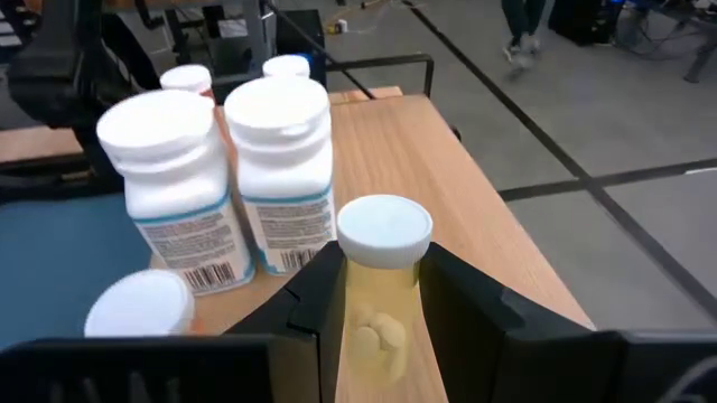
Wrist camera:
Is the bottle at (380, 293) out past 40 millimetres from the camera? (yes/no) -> Yes.
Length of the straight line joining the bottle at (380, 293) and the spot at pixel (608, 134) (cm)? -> About 225.1 centimetres.
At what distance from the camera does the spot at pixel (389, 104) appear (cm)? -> About 29.2 centimetres.
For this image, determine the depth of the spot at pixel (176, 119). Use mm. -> About 129 millimetres.
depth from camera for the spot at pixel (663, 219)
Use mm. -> About 1448 millimetres.
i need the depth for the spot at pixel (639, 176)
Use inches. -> About 64.7 inches.
